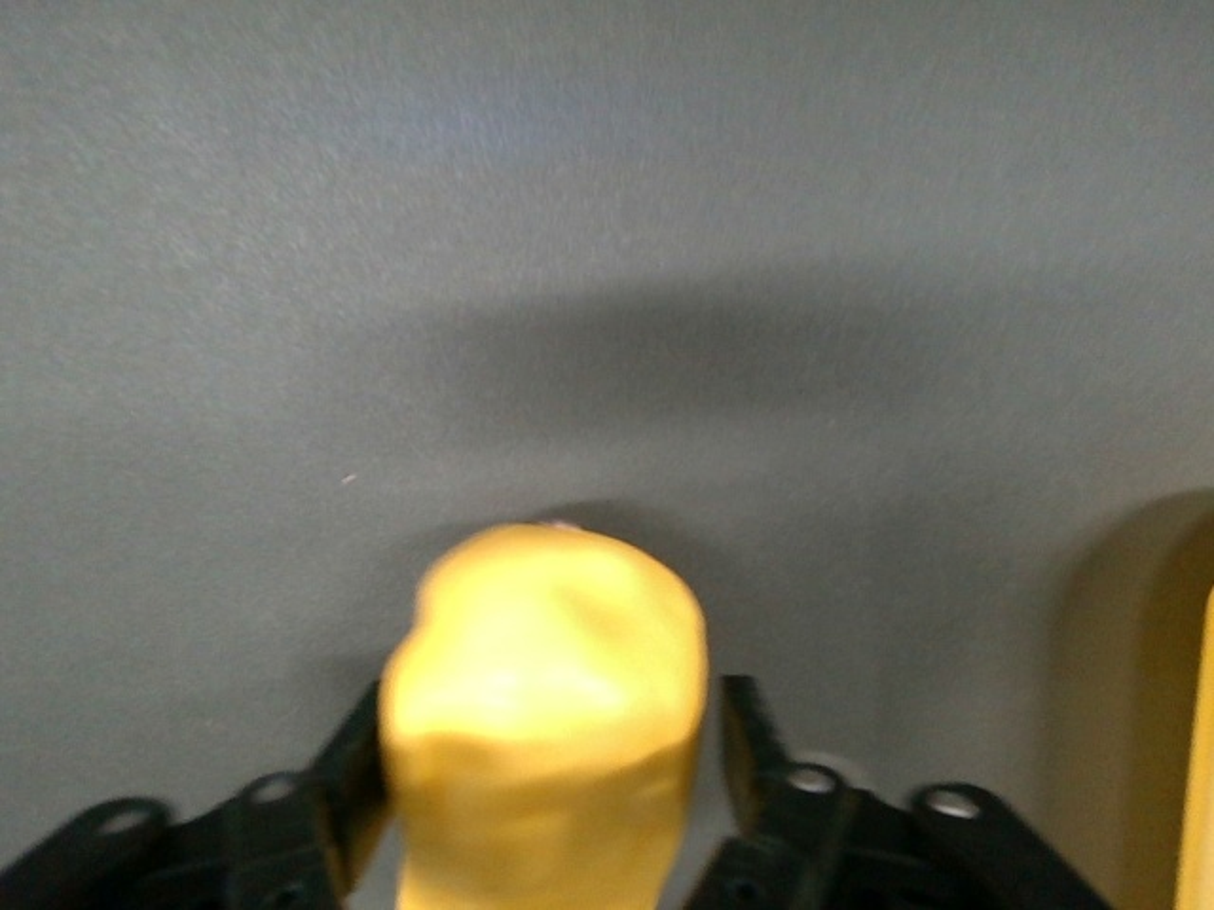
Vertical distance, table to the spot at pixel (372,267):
0.00 metres
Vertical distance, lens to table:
0.15 metres
